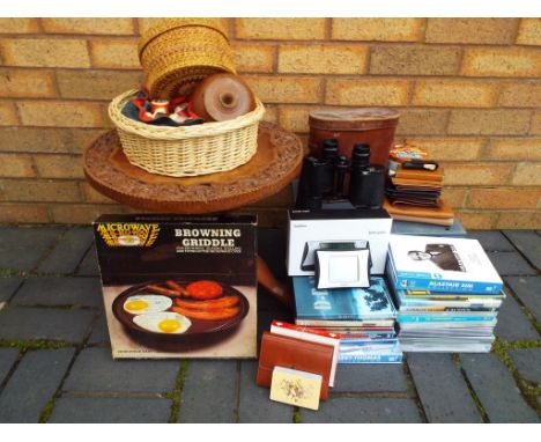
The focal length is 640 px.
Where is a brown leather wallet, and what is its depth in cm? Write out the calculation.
Location: (294, 359)
Edges: (259, 354), (331, 365)
Apparent size = √((331 - 259)² + (365 - 354)²) = 73 px
Real size ≈ 14.3 cm
Depth = focal length · real size / apparent size = 640 · 14.3 / 73 = 125.4 cm
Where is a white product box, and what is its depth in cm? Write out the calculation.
Location: (333, 233)
Edges: (288, 242), (390, 229)
Apparent size = √((390 - 288)² + (242 - 229)²) = 103 px
Real size ≈ 22.2 cm
Depth = focal length · real size / apparent size = 640 · 22.2 / 103 = 137.9 cm
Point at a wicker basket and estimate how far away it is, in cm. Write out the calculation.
Location: (186, 142)
Edges: (120, 139), (257, 146)
Apparent size = √((257 - 120)² + (146 - 139)²) = 137 px
Real size ≈ 25.2 cm
Depth = focal length · real size / apparent size = 640 · 25.2 / 137 = 117.7 cm
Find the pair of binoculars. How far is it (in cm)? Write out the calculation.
Location: (334, 178)
Edges: (299, 181), (384, 176)
Apparent size = √((384 - 299)² + (181 - 176)²) = 85 px
Real size ≈ 18.7 cm
Depth = focal length · real size / apparent size = 640 · 18.7 / 85 = 140.8 cm
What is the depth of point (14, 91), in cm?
166.0
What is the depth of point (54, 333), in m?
1.439
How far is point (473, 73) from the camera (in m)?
1.624
